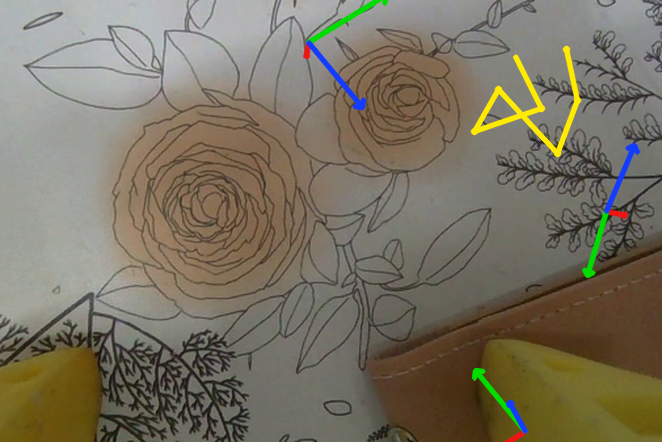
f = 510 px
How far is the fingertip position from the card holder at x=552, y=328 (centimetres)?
4.9 centimeters
